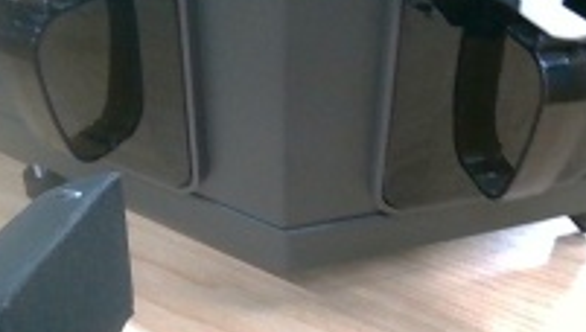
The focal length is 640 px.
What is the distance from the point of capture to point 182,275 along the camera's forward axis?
0.760 feet

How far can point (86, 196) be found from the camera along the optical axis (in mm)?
88

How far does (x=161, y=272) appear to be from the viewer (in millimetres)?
233

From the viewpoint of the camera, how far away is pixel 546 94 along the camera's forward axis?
0.157 m

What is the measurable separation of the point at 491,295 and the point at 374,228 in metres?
0.053

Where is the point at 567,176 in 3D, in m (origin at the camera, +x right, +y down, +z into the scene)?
(0.093, 0.003, 0.210)

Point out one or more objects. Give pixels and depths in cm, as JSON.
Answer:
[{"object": "white lever", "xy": [543, 7], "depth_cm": 16.0}]

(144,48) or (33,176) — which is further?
(33,176)

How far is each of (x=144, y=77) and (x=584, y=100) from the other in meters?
0.122

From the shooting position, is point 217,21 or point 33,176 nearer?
point 217,21

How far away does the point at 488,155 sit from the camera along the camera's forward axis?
184 mm

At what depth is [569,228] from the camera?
24.8 cm

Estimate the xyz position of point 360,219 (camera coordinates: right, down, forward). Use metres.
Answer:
(0.021, 0.017, 0.199)

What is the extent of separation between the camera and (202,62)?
0.583 ft

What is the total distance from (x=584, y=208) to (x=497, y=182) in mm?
67

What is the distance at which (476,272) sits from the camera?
22.9 centimetres

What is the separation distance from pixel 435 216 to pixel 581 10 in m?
0.078

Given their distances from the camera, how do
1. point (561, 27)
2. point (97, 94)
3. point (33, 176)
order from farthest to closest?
point (33, 176) > point (97, 94) > point (561, 27)
